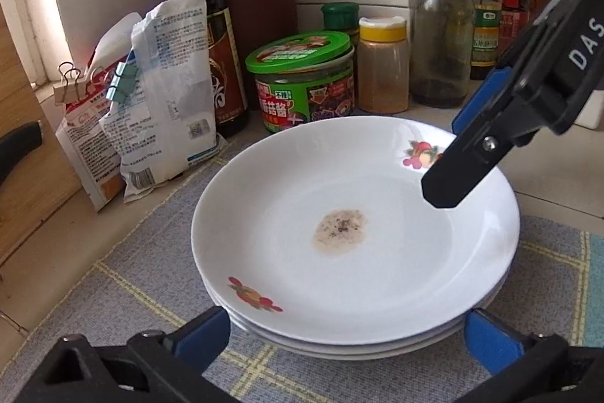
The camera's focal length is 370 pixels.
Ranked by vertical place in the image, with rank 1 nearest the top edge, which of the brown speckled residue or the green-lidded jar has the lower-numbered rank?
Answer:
the green-lidded jar
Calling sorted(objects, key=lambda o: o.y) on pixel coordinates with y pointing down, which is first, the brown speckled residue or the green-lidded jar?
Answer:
the green-lidded jar
